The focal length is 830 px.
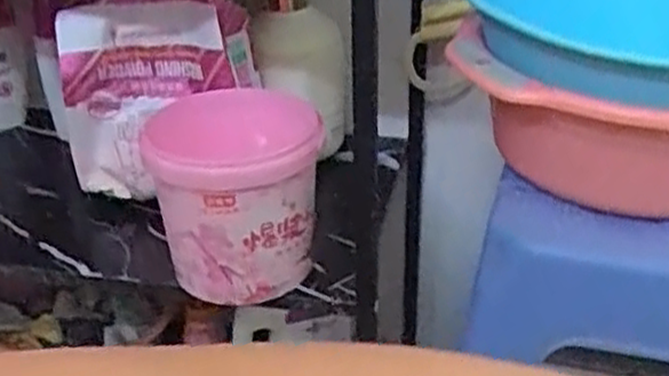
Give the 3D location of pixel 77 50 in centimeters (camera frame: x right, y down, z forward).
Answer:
(-22.2, -11.8, 72.1)

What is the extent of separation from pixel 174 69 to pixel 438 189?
338mm

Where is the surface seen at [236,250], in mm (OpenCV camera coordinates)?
(-72, 46, 604)

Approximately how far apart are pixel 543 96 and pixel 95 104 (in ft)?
1.349

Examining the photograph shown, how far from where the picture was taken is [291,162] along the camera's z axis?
0.592 meters

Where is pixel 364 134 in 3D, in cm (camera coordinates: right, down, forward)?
(2.2, -4.0, 61.5)

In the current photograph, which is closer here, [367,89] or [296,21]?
[367,89]

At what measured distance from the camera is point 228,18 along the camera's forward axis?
28.80 inches

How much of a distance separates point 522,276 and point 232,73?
0.318 meters

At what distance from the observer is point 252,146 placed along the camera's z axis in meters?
0.665

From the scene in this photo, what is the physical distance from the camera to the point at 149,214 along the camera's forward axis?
30.52 inches

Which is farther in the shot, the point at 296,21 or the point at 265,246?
the point at 296,21

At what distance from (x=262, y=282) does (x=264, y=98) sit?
15.7cm

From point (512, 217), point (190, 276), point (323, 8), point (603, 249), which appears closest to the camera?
point (603, 249)

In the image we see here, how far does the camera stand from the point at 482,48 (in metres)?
0.601

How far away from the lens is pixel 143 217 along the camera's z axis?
2.564 feet

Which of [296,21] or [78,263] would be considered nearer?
[78,263]

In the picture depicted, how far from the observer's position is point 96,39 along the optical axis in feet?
2.274

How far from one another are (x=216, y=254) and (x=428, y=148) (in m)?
0.352

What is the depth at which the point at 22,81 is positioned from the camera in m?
0.897

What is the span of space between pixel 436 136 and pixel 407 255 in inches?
6.28

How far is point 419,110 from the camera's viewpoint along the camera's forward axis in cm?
86.3

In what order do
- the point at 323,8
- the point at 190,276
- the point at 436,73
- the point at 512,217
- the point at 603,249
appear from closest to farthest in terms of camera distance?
1. the point at 603,249
2. the point at 512,217
3. the point at 190,276
4. the point at 323,8
5. the point at 436,73
